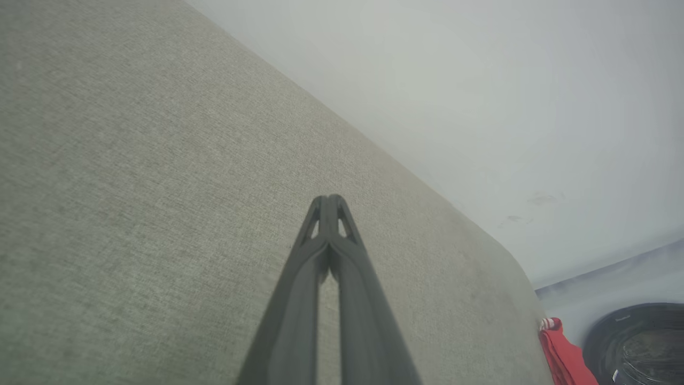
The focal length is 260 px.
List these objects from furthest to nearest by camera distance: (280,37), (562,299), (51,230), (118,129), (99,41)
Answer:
1. (562,299)
2. (280,37)
3. (99,41)
4. (118,129)
5. (51,230)

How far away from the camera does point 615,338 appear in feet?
2.976

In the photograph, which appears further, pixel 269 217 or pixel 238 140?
pixel 238 140

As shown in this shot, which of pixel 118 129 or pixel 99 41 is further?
pixel 99 41

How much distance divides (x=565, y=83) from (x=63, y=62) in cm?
81.3

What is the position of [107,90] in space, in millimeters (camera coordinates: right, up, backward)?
(-174, 69, -189)

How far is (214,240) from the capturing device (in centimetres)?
18.0

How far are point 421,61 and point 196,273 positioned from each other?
1.893 ft

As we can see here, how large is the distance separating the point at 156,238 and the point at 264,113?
7.13 inches

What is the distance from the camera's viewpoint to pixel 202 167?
0.670ft

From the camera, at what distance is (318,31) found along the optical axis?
1.781 feet

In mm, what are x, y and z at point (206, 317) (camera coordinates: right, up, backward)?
(-80, -80, -154)

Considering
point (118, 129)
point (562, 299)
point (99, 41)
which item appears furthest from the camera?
point (562, 299)

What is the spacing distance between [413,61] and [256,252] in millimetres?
532

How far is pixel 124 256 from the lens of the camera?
14.3 centimetres

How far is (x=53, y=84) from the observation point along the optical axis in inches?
6.57

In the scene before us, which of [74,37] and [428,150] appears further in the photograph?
[428,150]

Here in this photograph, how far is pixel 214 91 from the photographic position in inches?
10.38

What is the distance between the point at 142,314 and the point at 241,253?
0.214 feet

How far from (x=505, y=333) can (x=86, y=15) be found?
1.957ft

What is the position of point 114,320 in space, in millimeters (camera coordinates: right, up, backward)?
(-114, -69, -128)

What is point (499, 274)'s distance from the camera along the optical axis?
472mm

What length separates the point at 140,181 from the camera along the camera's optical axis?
0.555 ft
